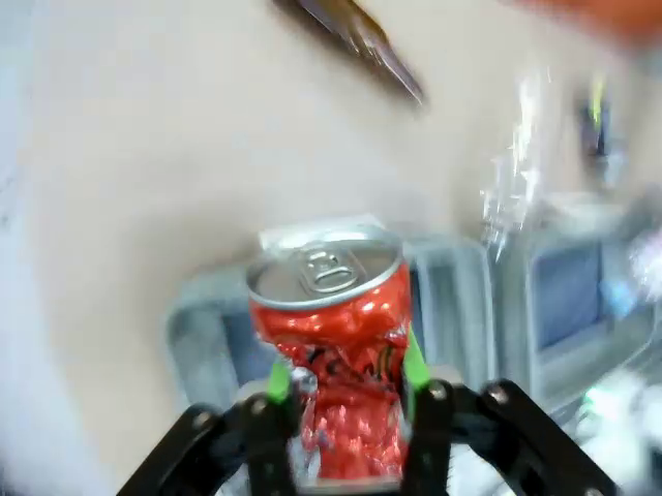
For pixel (116, 380) versus pixel (493, 204), the deeper object is pixel (493, 204).
In terms of distance to the camera, between pixel (629, 213) and pixel (154, 312) the larger belongs to pixel (629, 213).
Pixel (562, 306) and pixel (613, 141) sit about 29.0 centimetres from each other.
Of pixel (35, 447) and pixel (562, 306), the camera is closer to pixel (35, 447).
The range from the camera to pixel (613, 141) is 46.9 centimetres.
The distance separating pixel (116, 380) and pixel (154, 312) is roughly 8.8 centimetres.
